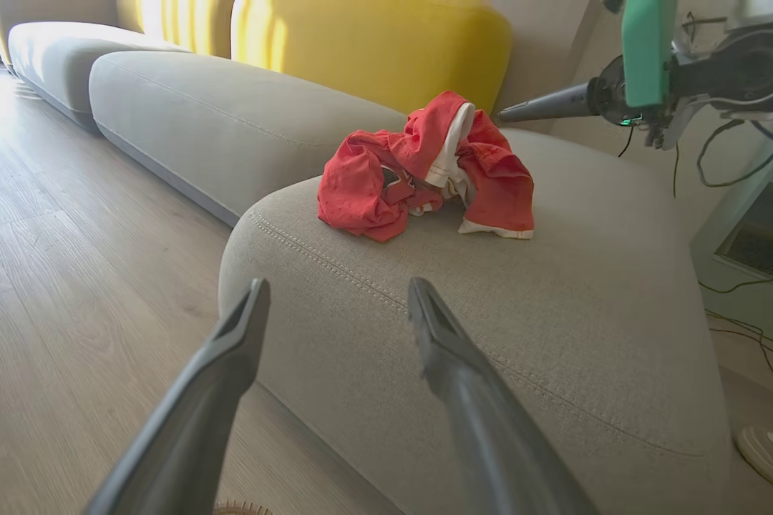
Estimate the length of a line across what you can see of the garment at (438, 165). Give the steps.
Real size ≈ 21.8 cm
Edges: (325, 168), (522, 164)
Size in the image = sqrt((522 - 325)^2 + (168 - 164)^2) = 197 px
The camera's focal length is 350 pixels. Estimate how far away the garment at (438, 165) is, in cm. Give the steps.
Depth = focal length * real size / size in the image = 350 * 21.8 / 197 = 38.7 cm
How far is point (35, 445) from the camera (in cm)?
47.9
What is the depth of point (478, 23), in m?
0.990
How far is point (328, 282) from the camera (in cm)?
37.4
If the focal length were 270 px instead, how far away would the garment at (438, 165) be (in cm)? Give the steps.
Depth = focal length * real size / size in the image = 270 * 21.8 / 197 = 29.9 cm
